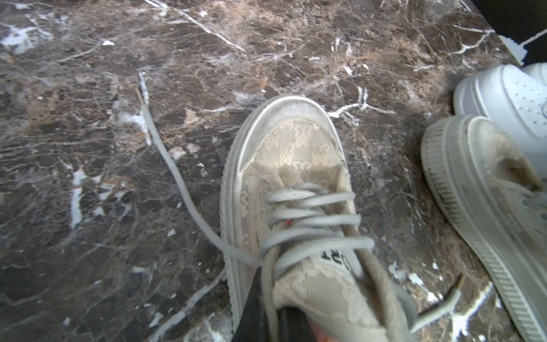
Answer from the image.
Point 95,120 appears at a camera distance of 0.156m.
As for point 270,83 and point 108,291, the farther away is point 270,83.
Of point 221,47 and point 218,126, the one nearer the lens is point 218,126.
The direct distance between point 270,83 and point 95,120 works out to 0.160m.
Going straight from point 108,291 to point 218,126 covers 0.137m.
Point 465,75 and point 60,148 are 0.515m apart.
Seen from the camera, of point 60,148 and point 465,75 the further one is point 465,75.
